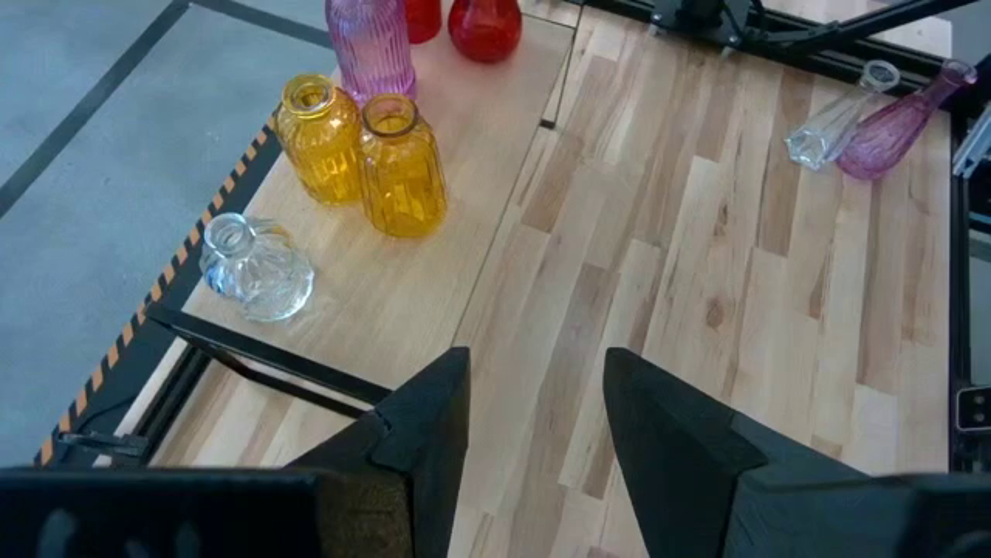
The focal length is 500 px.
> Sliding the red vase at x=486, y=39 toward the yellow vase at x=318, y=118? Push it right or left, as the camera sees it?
Left
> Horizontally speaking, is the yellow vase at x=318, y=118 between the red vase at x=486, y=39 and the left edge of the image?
Yes
